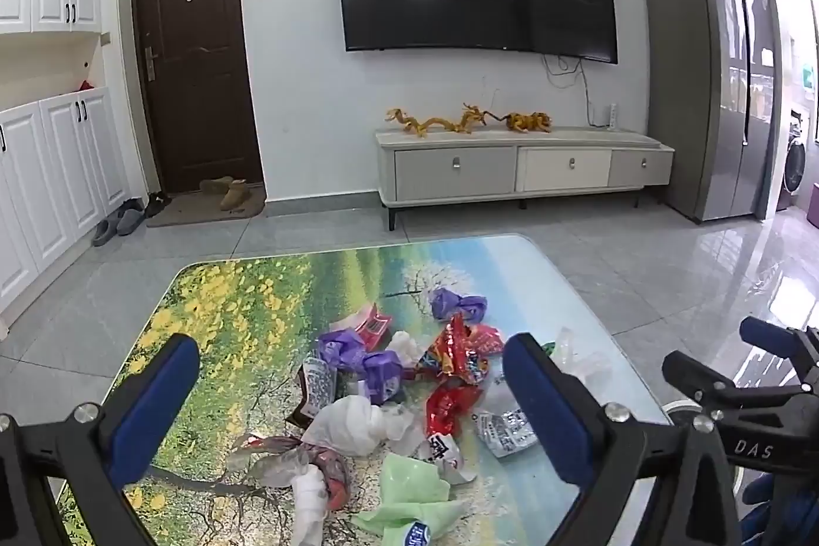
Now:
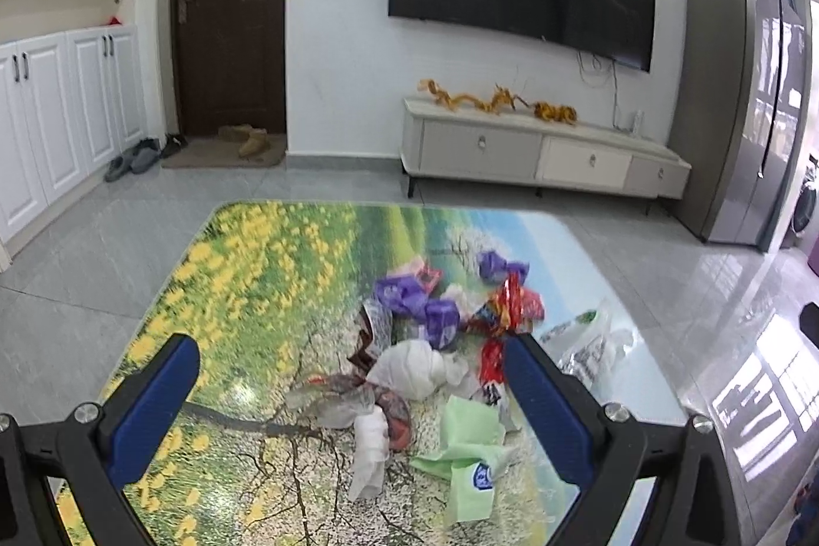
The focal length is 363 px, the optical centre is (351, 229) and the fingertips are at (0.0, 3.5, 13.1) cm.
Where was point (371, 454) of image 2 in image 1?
[306, 514]
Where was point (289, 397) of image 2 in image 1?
[231, 459]
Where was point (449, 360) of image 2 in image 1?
[393, 414]
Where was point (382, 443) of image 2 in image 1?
[317, 503]
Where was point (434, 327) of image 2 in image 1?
[374, 380]
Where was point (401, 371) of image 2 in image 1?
[339, 429]
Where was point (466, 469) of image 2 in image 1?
[399, 530]
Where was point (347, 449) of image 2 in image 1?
[290, 507]
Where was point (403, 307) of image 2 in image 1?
[342, 363]
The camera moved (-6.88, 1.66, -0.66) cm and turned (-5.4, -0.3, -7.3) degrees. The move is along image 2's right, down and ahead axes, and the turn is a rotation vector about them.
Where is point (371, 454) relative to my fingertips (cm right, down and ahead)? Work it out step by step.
Same point in image 1: (306, 514)
Lens distortion: too large to triangulate
Depth ≈ 21.8 cm
Right of the camera ≈ 1.4 cm
Down from the camera ≈ 15.7 cm
Offset = (right, down, depth) - fingertips = (1.4, 15.7, 21.8) - (0.0, 3.5, 13.1) = (1.4, 12.2, 8.7) cm
Would closing now pinch that exact spot? no
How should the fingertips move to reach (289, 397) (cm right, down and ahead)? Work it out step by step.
Same point in image 1: (231, 459)
Lens distortion: too large to triangulate
Depth ≈ 26.1 cm
Right of the camera ≈ -4.9 cm
Down from the camera ≈ 13.2 cm
Offset = (right, down, depth) - fingertips = (-4.9, 13.2, 26.1) - (0.0, 3.5, 13.1) = (-4.9, 9.7, 13.0) cm
Would closing now pinch that exact spot? no
